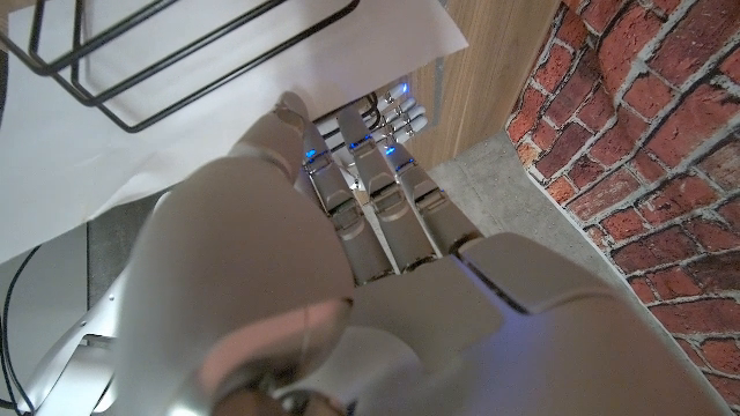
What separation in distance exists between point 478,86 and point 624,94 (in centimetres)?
24.6

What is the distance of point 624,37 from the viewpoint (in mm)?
384

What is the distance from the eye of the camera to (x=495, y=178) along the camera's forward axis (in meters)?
0.770

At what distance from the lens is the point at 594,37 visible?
1.407 ft

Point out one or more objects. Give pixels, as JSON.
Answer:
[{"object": "white file", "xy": [162, 184]}]

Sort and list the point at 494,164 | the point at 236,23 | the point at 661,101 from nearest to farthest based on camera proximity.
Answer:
the point at 236,23, the point at 661,101, the point at 494,164

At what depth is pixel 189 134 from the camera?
0.148 metres

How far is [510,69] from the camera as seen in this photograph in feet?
1.882

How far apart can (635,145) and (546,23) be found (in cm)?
27.7

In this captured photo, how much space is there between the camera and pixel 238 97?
143 millimetres

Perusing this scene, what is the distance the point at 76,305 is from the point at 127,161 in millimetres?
1168

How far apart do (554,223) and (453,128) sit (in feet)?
1.219

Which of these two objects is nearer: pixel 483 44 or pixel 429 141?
pixel 483 44

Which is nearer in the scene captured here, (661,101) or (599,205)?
(661,101)

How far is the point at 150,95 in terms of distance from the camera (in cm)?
13.4

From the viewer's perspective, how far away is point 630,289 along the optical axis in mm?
619

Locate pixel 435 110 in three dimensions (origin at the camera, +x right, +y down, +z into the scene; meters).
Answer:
(0.161, -0.217, 0.579)

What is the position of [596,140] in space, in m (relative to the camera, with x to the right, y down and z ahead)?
(0.518, -0.153, 0.572)
